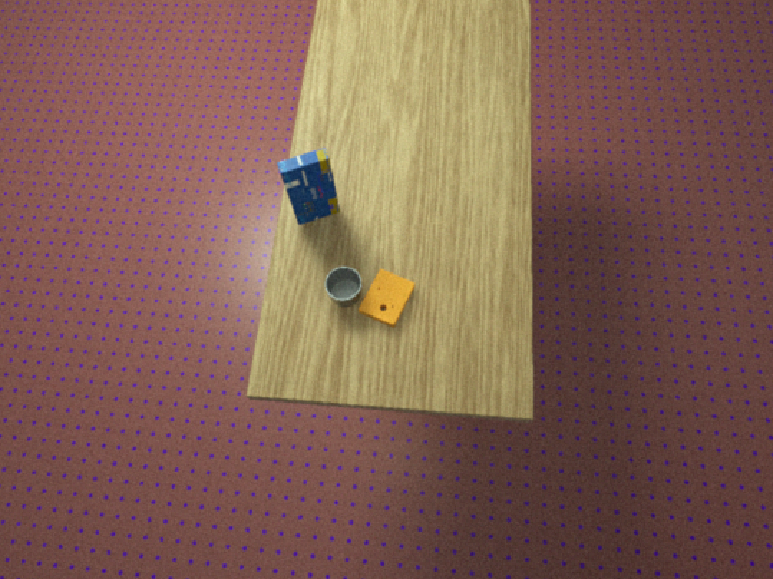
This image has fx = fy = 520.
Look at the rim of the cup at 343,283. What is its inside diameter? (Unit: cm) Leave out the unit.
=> 6.8
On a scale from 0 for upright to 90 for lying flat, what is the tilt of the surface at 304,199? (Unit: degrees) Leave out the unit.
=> 0
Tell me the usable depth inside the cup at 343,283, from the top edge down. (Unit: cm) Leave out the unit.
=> 4.4
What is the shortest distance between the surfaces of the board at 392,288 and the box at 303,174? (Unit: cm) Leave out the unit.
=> 17.2
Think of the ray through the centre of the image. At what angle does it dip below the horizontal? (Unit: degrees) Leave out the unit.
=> 65
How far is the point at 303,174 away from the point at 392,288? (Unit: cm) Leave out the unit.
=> 28.0
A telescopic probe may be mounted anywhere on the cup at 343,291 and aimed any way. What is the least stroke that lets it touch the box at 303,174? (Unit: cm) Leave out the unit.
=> 15.5
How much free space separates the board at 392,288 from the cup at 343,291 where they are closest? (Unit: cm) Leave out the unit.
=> 0.9
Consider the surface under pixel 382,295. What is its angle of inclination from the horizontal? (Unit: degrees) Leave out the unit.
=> 0
